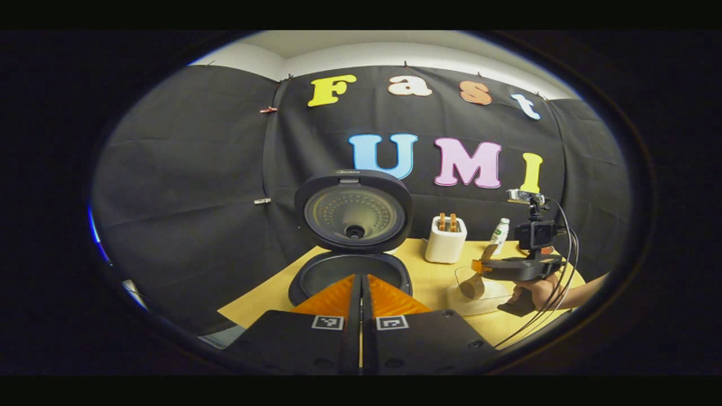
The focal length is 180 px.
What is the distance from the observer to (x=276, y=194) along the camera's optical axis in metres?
1.043

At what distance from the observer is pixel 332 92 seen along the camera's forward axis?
780mm

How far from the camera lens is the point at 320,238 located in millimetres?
446

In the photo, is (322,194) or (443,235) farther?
(443,235)

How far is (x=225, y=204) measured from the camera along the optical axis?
781 millimetres

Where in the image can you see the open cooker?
(351,270)

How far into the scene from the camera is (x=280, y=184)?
101.8 centimetres

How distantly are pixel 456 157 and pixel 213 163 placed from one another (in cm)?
123.1

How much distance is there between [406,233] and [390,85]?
857 mm

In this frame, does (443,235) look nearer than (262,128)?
Yes

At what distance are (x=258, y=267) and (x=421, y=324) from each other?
123.4cm

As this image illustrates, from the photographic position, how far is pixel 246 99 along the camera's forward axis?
717mm

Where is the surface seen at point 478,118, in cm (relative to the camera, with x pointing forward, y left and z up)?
(65.7, -60.6, 52.1)

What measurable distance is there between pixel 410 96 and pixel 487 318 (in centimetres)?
105.6

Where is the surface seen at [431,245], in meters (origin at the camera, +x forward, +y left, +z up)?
(0.621, -0.266, -0.155)

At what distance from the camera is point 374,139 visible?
0.835 m

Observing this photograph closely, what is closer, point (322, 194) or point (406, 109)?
point (322, 194)

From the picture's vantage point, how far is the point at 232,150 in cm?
75.6

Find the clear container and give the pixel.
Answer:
(479,293)
